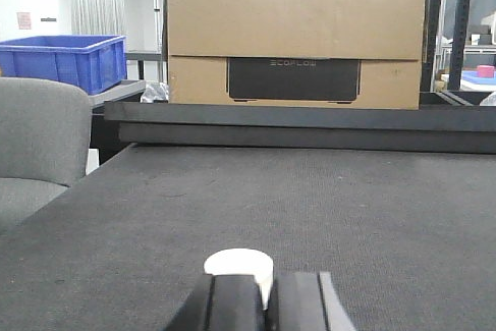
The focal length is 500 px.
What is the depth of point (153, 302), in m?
0.430
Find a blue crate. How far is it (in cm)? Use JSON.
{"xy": [88, 62], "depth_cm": 137.8}
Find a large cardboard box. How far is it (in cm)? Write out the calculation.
Pixel: (339, 45)
Edges: (168, 43), (422, 47)
Span in pixels = √((422 − 168)² + (47 − 43)²) = 254 px
Actual span ≈ 44.5 cm
Depth = focal length × actual span / span in pixels = 500 × 44.5 / 254 = 87.6 cm
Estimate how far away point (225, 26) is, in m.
0.870
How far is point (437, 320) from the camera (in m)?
0.412
